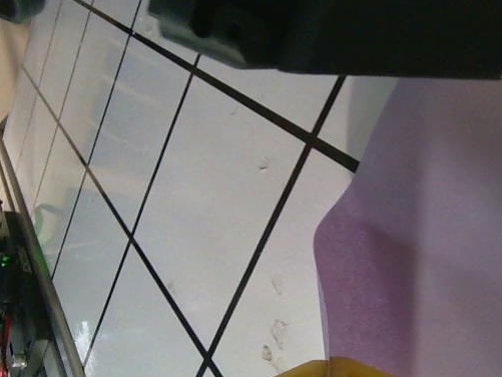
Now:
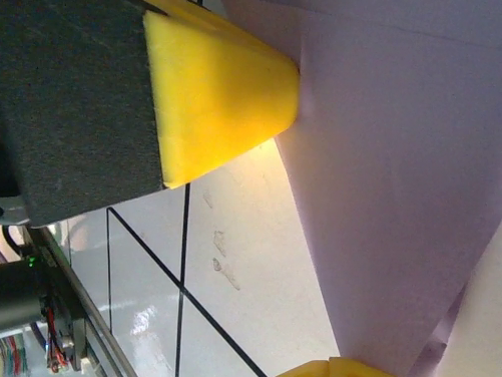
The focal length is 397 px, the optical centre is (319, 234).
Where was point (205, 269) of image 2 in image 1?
[248, 351]
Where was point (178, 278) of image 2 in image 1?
[206, 347]
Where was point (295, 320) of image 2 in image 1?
out of view
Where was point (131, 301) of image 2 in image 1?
[127, 346]
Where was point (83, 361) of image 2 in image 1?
out of view
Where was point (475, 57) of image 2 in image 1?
out of view
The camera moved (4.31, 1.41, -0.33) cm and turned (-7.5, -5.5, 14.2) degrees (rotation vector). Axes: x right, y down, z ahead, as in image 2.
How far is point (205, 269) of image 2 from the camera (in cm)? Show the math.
Same point in image 1: (248, 351)
Lens distortion: small
With the camera's turn undone = (248, 351) rotated by (7.5, 5.5, -14.2) degrees = (311, 305)
Disparity in x = 311 - 205 = 106 px
Pixels from centre = 311 - 319 = -8 px
Depth = (focal length · move right - pixels from centre · move ahead) / disparity = (397 · 4.31 - (-8) · (-0.33)) / 106 = (1711.07 - 2.64) / 106 = 1708.43 / 106 = 16.1 cm
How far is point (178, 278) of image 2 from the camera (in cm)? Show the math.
Same point in image 1: (206, 347)
Lens distortion: small
With the camera's turn undone = (206, 347) rotated by (7.5, 5.5, -14.2) degrees = (272, 310)
Disparity in x = 272 - 178 = 94 px
Pixels from centre = 272 - 319 = -47 px
Depth = (focal length · move right - pixels from centre · move ahead) / disparity = (397 · 4.31 - (-47) · (-0.33)) / 94 = (1711.07 - 15.51) / 94 = 1695.56 / 94 = 18.0 cm
